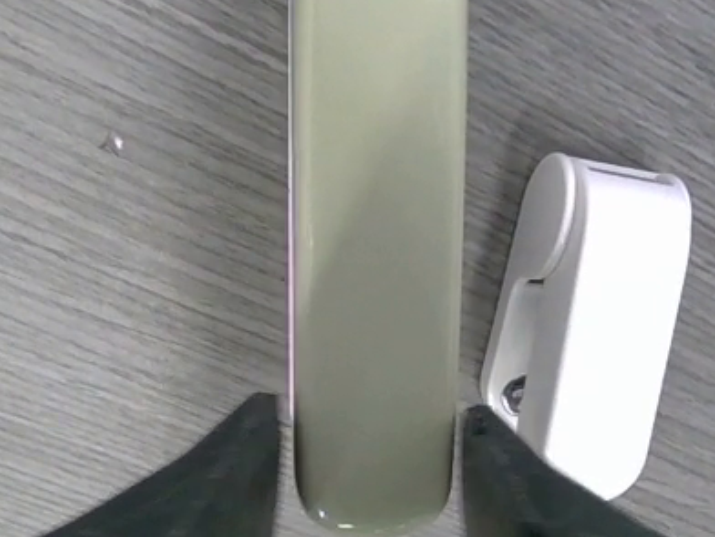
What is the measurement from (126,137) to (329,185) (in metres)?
0.056

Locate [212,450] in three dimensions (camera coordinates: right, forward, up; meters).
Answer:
(-0.021, 0.113, -0.026)

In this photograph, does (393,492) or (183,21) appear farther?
(183,21)

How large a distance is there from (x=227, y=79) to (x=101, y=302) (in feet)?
0.180

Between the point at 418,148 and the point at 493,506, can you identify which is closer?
the point at 493,506

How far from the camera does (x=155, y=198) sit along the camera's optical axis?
16.9 centimetres

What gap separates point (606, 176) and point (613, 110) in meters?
0.027

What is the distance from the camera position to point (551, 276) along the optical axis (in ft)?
0.512

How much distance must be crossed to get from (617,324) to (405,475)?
5.0 cm

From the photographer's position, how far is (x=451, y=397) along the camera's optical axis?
13.8 centimetres

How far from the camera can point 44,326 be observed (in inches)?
6.81

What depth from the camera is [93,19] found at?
0.521 ft

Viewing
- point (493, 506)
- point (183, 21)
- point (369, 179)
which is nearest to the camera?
point (493, 506)

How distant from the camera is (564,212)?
0.497ft

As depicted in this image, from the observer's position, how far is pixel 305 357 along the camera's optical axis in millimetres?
134

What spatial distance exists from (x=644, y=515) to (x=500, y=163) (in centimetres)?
10.2

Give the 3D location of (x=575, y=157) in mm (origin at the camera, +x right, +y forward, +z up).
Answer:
(44, 161, 22)

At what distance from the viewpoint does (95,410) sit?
0.587ft

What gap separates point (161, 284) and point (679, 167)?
4.66 inches

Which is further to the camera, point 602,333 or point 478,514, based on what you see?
point 602,333

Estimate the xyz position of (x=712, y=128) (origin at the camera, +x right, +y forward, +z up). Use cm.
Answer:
(8.0, 17.6, 3.1)

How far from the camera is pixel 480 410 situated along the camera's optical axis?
134 mm

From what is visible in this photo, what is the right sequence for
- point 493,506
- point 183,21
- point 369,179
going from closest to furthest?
point 493,506 < point 369,179 < point 183,21
